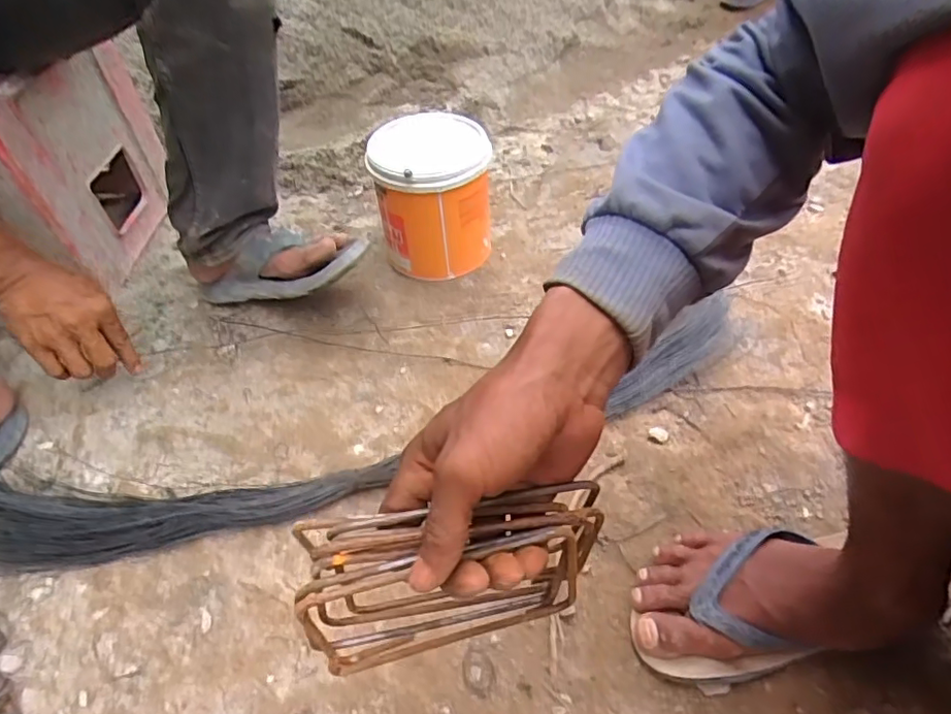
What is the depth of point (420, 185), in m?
0.739
